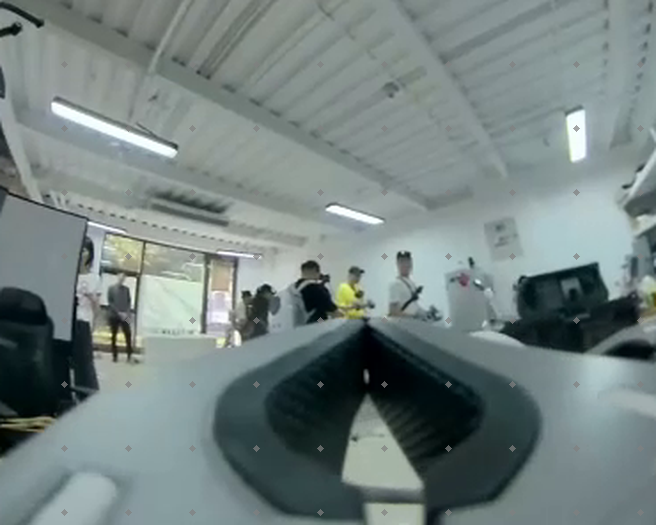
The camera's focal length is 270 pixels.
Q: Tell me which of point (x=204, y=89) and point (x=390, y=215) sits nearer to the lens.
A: point (x=204, y=89)
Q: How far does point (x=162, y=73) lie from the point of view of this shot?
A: 1.42 m
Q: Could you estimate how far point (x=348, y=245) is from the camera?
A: 4.93 m
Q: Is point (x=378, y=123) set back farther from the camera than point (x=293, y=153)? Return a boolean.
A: false
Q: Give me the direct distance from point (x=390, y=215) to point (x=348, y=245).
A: 0.98 m
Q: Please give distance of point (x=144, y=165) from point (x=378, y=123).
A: 2.63 m
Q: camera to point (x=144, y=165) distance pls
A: 2.61 m
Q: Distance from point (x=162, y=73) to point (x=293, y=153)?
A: 1.53 m
